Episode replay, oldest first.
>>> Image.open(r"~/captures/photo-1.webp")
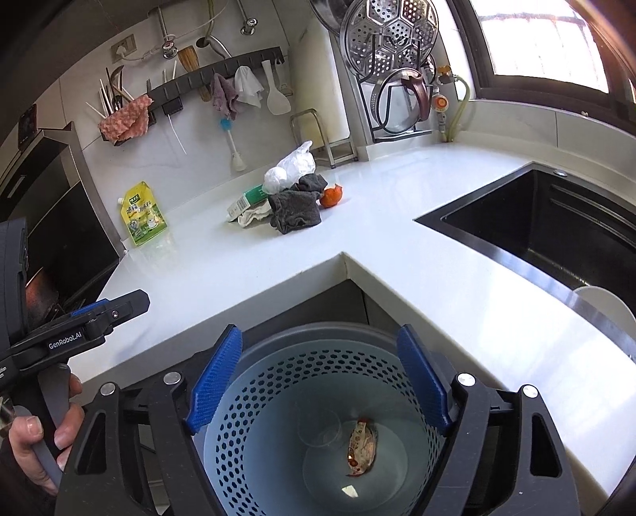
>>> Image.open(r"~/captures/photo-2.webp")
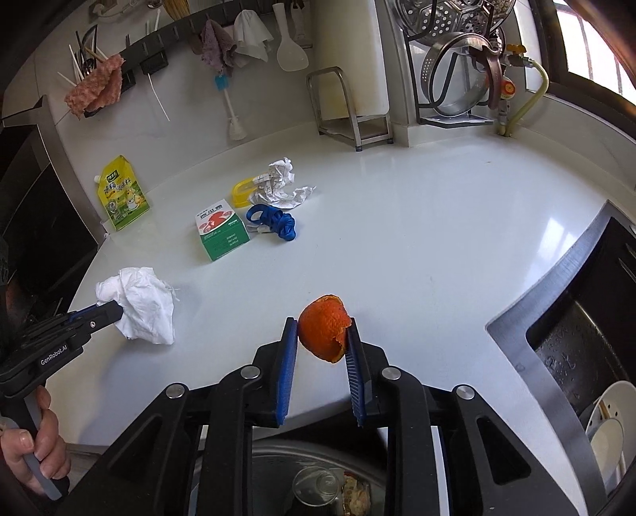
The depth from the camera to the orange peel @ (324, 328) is 10.2 centimetres.
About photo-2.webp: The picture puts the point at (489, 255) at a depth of 18.0 centimetres.
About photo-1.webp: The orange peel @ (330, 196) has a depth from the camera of 35.4 centimetres.
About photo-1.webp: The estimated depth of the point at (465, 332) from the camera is 13.8 centimetres.
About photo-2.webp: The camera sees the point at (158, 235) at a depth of 36.6 centimetres.
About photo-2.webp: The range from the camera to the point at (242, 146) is 53.0 centimetres.
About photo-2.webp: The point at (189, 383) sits 15.6 centimetres from the camera.
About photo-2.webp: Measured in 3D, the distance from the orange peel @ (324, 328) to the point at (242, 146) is 57.6 centimetres.
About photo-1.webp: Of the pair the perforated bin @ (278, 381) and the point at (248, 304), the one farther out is the perforated bin @ (278, 381).
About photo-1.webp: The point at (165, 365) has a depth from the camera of 22.7 centimetres.
